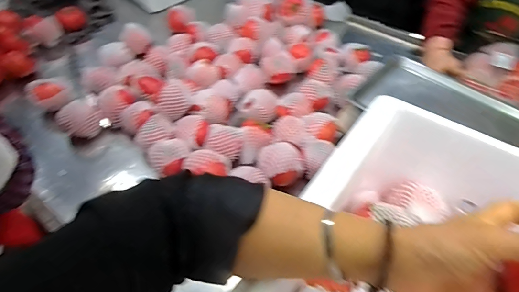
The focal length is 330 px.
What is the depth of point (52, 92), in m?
0.767
